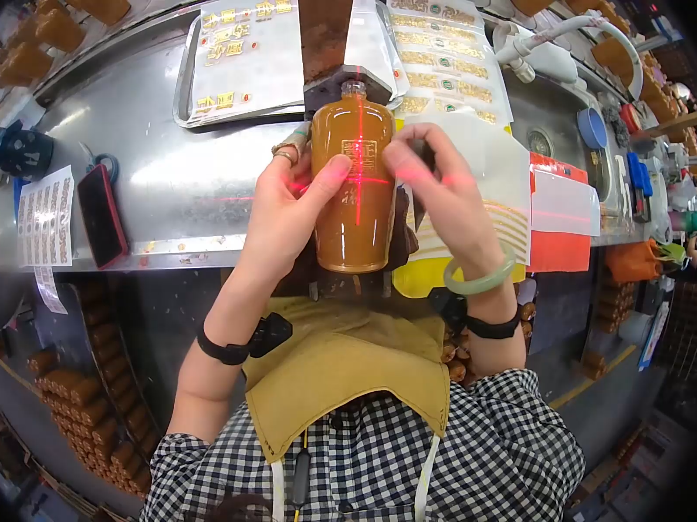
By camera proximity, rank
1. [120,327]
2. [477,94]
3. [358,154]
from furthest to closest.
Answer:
[120,327]
[477,94]
[358,154]

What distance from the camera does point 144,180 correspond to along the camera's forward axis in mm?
311

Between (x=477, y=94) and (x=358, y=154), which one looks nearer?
(x=358, y=154)

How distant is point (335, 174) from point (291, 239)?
2.43 inches

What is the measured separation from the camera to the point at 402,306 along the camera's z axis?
0.479m

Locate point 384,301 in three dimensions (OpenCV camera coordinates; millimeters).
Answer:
(63, 71, 466)

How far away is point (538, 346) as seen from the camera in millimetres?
1142

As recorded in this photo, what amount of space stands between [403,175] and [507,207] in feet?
0.917

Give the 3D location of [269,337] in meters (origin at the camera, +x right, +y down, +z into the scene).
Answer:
(-0.090, 0.088, 0.291)

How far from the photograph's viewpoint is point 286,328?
307mm

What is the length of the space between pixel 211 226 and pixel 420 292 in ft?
1.000

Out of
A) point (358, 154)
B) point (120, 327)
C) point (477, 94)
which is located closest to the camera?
point (358, 154)

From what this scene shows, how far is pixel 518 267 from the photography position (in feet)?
1.251

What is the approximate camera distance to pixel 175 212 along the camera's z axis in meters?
0.325

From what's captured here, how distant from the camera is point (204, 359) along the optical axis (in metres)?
0.251

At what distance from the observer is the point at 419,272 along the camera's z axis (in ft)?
1.206

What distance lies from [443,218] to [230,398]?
336mm

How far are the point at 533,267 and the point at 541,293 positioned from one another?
977 mm

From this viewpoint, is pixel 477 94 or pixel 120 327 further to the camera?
pixel 120 327

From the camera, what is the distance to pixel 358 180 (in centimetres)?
22.2

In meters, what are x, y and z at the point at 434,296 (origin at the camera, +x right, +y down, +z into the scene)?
(0.101, 0.043, 0.305)

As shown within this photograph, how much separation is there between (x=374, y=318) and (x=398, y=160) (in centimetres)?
26.8
